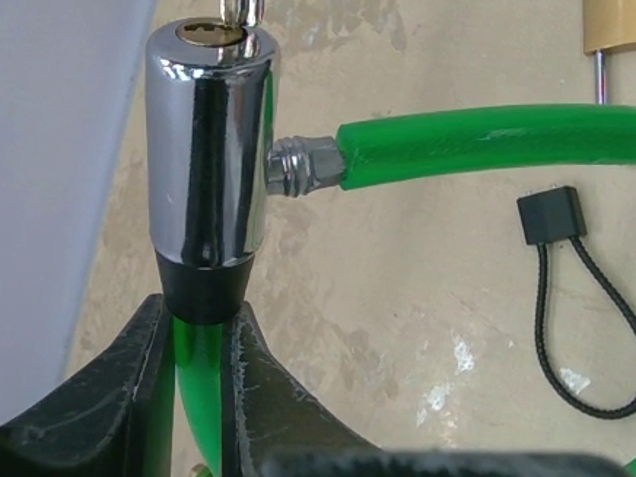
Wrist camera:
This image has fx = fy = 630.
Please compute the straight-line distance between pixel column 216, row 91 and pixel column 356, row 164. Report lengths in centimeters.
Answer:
3.3 cm
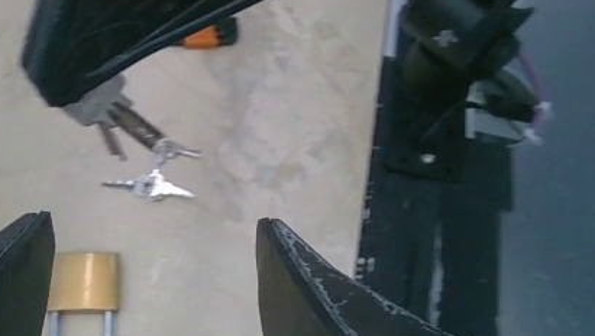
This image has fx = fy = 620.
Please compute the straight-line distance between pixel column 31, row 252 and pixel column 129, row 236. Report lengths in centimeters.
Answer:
39.4 cm
